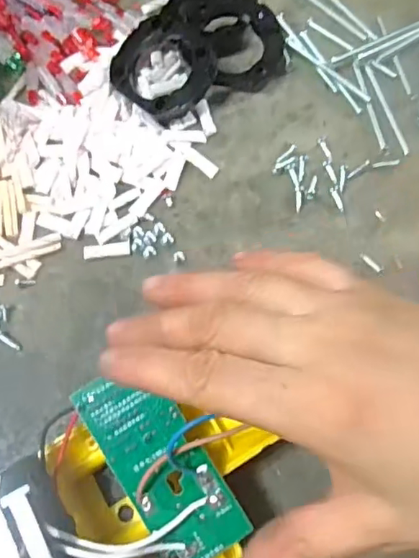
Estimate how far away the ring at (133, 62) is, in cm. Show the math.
Endpoints: (195, 27), (135, 104)
True size ~ 5.3 cm
Size in pixels = sqrt((195 - 135)**2 + (104 - 27)**2) = 98 px
Focal length ~ 540 px
Distance from the camera = focal length * true size / size in pixels = 540 * 5.3 / 98 = 29.2 cm
